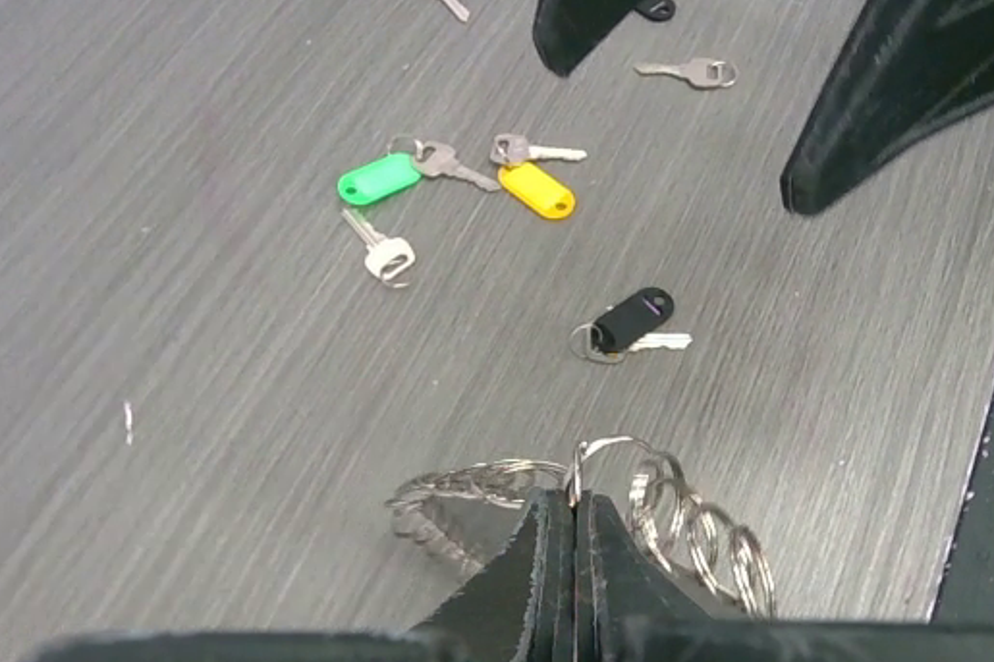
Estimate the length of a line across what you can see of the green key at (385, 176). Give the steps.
Actual span ≈ 4.3 cm
Edge pixels: (340, 198), (412, 164)
Span in the image = √((412 - 340)² + (198 - 164)²) = 80 px
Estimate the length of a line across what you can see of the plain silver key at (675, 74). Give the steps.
Actual span ≈ 5.8 cm
Edge pixels: (639, 74), (736, 74)
Span in the image = 736 - 639 = 97 px
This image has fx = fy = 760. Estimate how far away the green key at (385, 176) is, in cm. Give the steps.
Depth = focal length × actual span / span in the image = 760 × 4.3 / 80 = 40.9 cm
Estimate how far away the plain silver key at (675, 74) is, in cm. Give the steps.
Depth = focal length × actual span / span in the image = 760 × 5.8 / 97 = 45.4 cm
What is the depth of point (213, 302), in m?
0.383
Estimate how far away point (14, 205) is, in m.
0.404
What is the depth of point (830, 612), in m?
0.327
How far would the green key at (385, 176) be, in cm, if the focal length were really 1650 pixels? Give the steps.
Depth = focal length × actual span / span in the image = 1650 × 4.3 / 80 = 88.7 cm
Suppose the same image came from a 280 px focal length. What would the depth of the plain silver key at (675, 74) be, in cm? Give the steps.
Depth = focal length × actual span / span in the image = 280 × 5.8 / 97 = 16.7 cm
